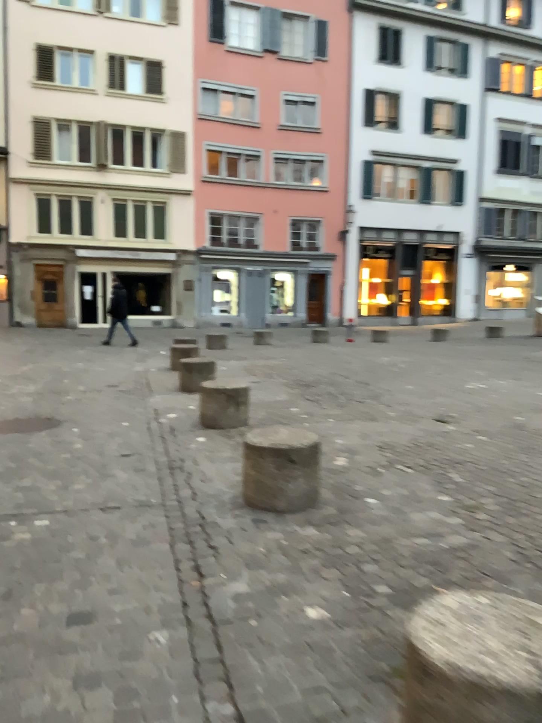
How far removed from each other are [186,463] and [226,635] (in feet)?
7.92

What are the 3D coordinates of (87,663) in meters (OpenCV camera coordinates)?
(-0.64, 1.10, 2.14)

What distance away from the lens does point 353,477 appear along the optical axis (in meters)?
4.33

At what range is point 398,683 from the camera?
6.72 feet

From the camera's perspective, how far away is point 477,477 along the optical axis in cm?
426

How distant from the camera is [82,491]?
395 cm

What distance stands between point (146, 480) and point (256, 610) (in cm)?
193

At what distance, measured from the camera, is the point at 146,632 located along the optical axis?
235cm

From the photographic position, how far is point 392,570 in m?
2.88

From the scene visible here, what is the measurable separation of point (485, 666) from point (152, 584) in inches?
66.4

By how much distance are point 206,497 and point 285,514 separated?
61 centimetres

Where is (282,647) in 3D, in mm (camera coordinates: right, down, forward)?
(47, 1099, 2270)

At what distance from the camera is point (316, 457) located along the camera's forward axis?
3.69m

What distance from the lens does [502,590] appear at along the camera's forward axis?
2.67 metres

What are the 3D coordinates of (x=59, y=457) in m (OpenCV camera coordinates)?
(-1.64, 0.81, 4.71)

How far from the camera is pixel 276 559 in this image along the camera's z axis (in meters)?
3.01
